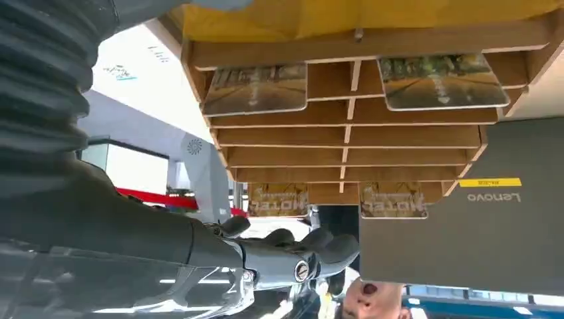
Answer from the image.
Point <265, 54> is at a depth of 7 in.
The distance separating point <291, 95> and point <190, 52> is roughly 3 in.
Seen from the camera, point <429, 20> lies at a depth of 6 in.
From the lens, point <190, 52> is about 7 in away.
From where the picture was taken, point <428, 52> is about 6 in away.
